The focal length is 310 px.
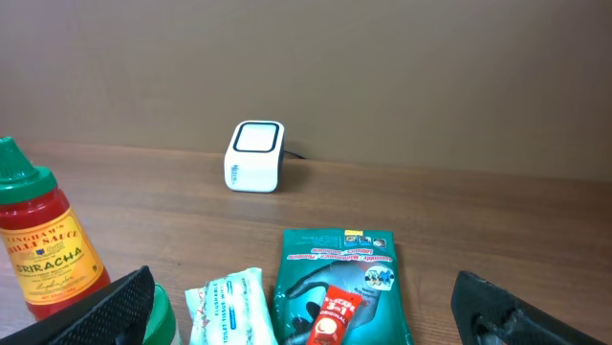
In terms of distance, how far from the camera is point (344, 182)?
0.553 metres

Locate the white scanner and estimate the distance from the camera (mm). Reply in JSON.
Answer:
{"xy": [254, 156], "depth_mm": 505}

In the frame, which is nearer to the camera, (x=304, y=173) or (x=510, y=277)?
(x=510, y=277)

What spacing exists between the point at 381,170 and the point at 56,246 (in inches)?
19.82

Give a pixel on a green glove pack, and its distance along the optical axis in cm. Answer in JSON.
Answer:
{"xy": [339, 278], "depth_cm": 31.8}

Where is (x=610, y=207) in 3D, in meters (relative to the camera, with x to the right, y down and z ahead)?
(0.486, 0.057, 0.487)

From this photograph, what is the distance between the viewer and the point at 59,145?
2.343ft

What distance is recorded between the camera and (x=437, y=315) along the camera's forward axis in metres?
0.302

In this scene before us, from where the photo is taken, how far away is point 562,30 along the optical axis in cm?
47.8

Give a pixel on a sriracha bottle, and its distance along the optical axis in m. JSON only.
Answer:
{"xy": [43, 243], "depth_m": 0.237}

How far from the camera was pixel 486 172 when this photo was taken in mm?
593

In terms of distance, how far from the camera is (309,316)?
282 millimetres

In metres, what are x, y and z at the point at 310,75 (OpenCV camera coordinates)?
(0.013, -0.177, 0.573)

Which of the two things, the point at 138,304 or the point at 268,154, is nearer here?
the point at 138,304

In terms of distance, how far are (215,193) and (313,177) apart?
175 millimetres

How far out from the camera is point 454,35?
50.6 centimetres

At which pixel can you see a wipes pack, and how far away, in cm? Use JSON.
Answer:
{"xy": [230, 307], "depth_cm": 27.0}

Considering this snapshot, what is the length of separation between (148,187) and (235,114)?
0.709 ft

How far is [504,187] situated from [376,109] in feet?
0.864

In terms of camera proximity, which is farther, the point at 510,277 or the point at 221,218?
the point at 221,218

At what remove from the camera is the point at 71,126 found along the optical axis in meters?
0.713
